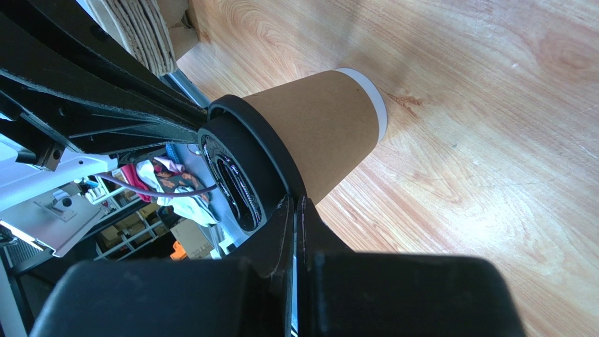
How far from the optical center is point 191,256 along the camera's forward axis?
3850 millimetres

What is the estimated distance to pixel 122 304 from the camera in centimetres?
3.1

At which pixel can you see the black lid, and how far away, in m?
(246,140), 0.141 m

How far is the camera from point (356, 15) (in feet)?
0.578

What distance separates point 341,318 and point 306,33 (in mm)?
218

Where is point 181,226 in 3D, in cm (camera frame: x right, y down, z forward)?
(-149.4, 77.3, 395.0)

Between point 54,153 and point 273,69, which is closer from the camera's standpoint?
point 54,153

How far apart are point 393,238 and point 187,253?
4.030 metres

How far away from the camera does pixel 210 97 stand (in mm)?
443

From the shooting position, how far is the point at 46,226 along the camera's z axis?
2.747 feet

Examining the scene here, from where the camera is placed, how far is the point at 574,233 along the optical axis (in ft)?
0.468

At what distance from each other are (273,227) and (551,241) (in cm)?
15.0

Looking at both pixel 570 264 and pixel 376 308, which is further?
pixel 570 264

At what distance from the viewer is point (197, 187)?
0.831m

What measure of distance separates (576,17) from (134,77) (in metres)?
0.194

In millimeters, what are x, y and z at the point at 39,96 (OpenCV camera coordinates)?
(-124, -35, 145)

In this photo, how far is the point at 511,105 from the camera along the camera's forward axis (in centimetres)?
13.6

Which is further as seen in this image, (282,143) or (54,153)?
(54,153)
